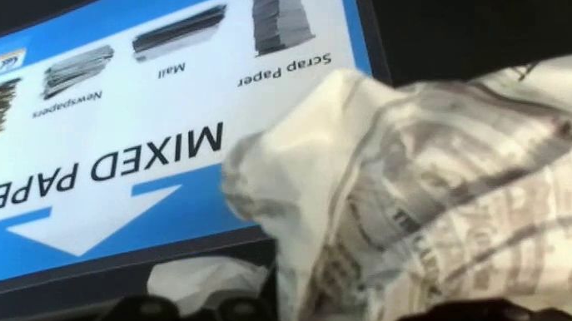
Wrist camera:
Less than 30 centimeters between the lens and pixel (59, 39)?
Nope
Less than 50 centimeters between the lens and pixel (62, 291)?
Yep
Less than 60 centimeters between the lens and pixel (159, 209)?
Yep
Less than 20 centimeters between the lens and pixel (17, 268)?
Nope
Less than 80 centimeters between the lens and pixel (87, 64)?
Yep
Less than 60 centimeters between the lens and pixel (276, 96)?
Yep
